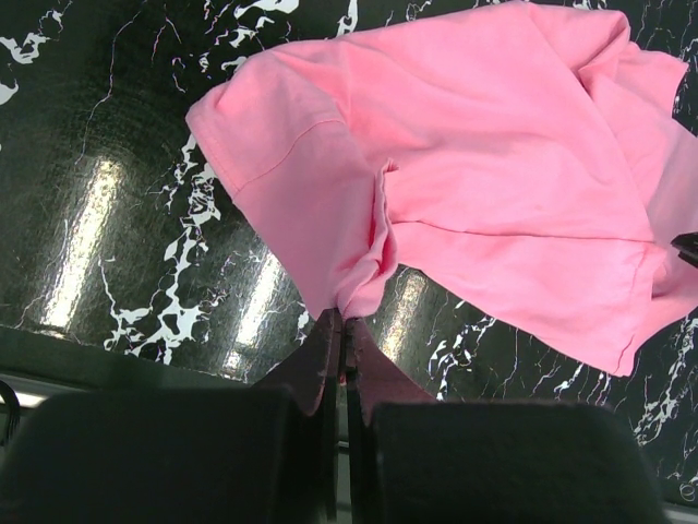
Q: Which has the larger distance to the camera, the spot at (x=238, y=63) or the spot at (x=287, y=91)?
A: The spot at (x=238, y=63), it's more distant.
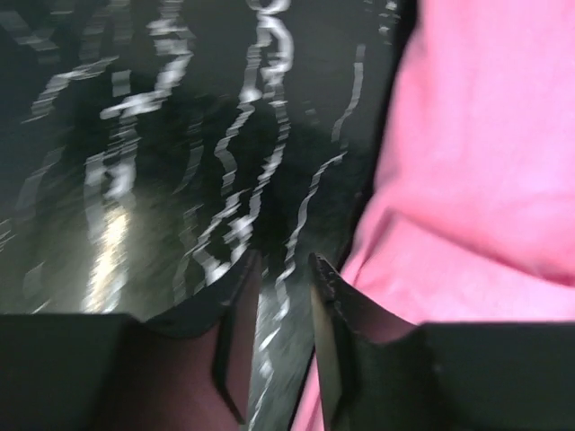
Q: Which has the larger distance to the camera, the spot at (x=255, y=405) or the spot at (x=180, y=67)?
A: The spot at (x=255, y=405), it's more distant.
